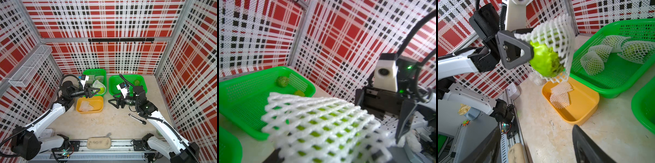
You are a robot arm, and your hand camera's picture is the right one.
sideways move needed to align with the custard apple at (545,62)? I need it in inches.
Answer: Estimate: 0.5in to the right.
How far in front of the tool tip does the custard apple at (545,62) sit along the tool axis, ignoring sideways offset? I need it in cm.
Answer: Roughly 5.7cm ahead of the tips.
